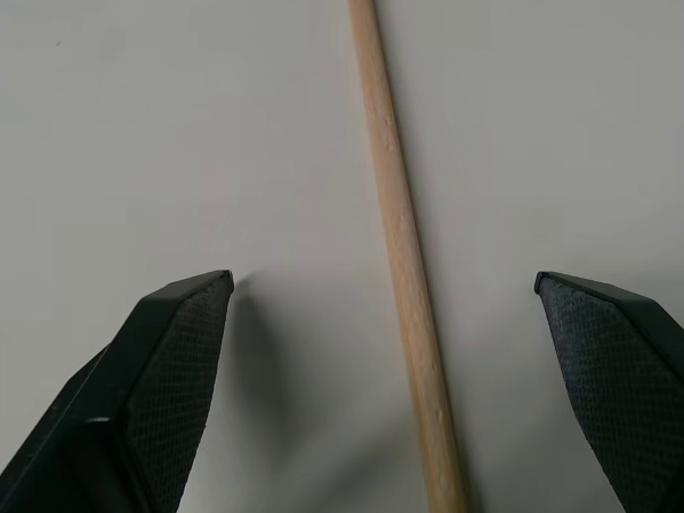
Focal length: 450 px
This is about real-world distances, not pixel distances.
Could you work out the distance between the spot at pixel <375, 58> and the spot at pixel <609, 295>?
About 3.2 inches apart.
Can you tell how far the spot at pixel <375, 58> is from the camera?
Roughly 4.7 inches from the viewpoint.
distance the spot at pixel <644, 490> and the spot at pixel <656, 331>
Approximately 0.9 inches.
